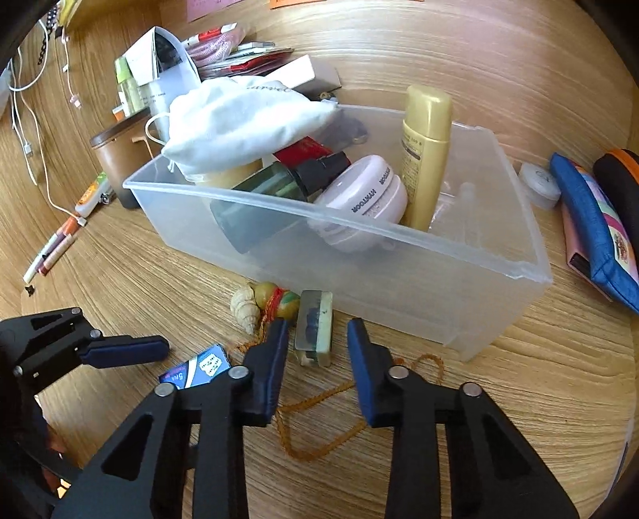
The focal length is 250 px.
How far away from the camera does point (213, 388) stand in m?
0.066

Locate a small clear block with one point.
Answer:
(314,326)

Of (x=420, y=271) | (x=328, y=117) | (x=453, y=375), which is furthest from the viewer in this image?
(x=328, y=117)

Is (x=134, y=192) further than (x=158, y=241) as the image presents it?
No

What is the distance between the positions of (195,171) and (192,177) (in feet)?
0.147

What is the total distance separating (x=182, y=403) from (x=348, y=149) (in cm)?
23.5

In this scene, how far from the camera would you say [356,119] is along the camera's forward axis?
0.620ft

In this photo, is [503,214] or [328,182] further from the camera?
[328,182]

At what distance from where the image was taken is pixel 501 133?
0.209 meters

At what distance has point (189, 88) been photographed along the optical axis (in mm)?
218

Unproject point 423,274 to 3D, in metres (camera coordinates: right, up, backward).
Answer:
(0.039, -0.003, -0.084)

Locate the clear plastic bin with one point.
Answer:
(419, 276)

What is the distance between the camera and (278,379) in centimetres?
8.0

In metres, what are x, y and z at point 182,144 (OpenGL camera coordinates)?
(-0.067, 0.061, -0.100)

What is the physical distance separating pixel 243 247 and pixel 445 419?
0.400 ft

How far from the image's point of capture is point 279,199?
0.303 feet

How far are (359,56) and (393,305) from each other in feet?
1.005

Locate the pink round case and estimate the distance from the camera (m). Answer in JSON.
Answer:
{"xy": [366, 196], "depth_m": 0.121}

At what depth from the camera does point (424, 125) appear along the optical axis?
0.105m

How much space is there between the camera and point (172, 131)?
0.123 metres
